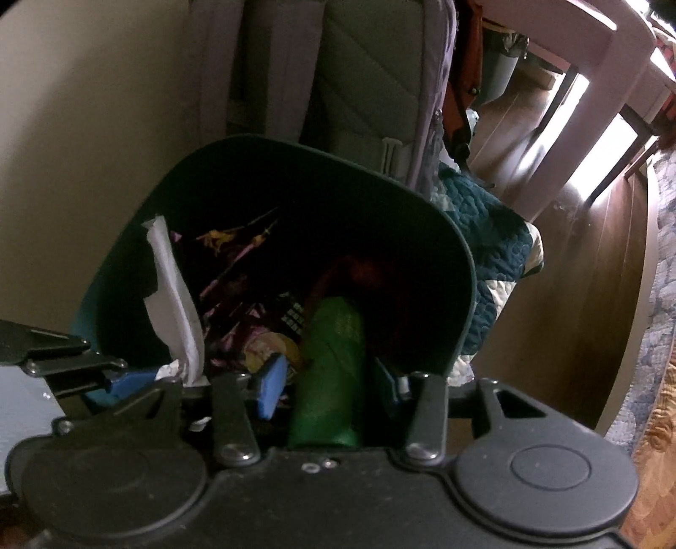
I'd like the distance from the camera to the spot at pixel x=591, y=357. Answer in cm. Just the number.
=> 72.5
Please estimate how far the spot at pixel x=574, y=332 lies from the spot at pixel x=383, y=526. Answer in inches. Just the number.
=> 41.5
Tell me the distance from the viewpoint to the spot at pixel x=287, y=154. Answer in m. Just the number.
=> 0.206
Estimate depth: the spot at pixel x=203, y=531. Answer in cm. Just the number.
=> 3.5
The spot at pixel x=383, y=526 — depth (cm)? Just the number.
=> 3.9
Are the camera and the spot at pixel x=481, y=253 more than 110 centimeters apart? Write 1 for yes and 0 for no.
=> 0
